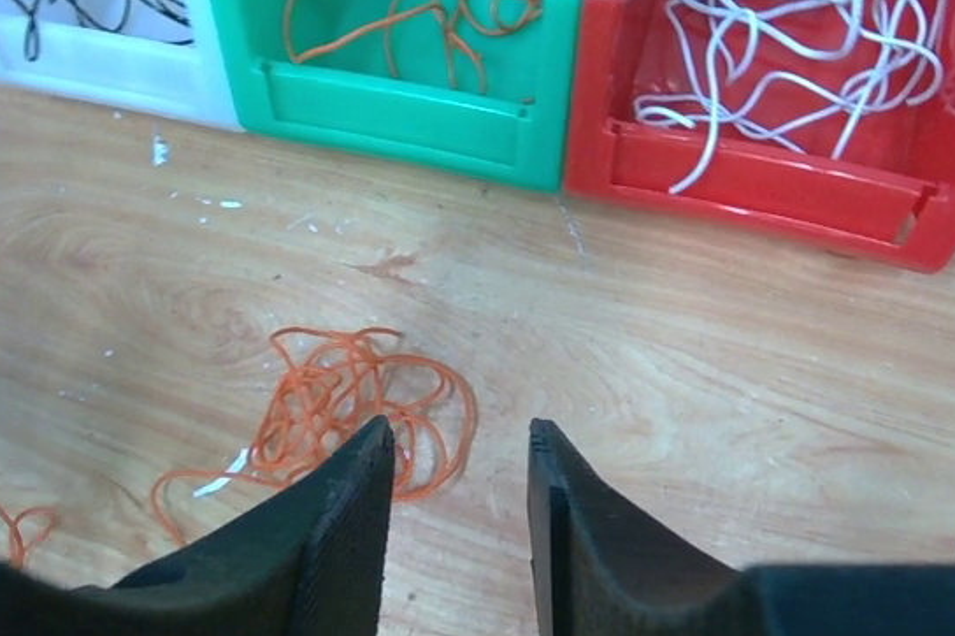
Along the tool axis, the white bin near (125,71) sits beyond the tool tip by 17.2 centimetres.
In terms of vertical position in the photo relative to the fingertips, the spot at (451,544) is further down.
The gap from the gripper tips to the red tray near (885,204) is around 15.2 centimetres.
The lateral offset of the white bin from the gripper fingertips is 13.0 centimetres left.
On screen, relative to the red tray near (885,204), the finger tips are lower.
